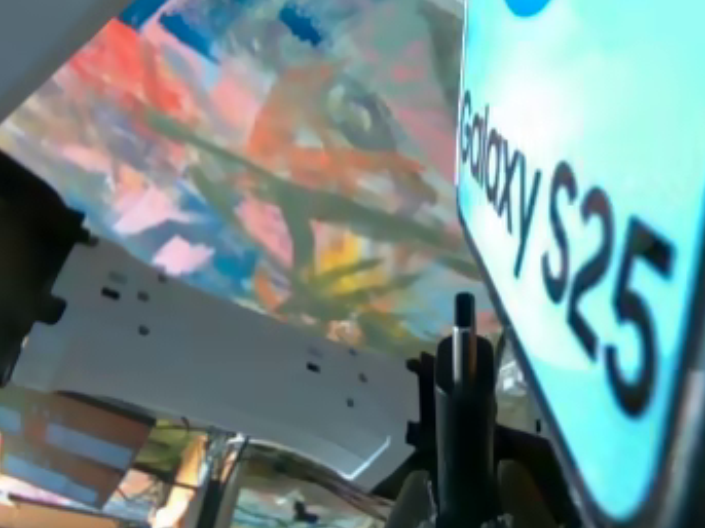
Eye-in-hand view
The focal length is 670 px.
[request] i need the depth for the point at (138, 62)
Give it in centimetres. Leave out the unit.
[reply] 96.1
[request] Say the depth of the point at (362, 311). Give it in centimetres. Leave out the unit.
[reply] 142.9
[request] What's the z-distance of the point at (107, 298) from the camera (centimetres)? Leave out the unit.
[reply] 31.6
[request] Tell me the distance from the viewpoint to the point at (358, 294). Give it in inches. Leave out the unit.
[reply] 54.2
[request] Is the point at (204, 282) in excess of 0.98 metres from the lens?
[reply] Yes.
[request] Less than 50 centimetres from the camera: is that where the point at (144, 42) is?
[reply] No.
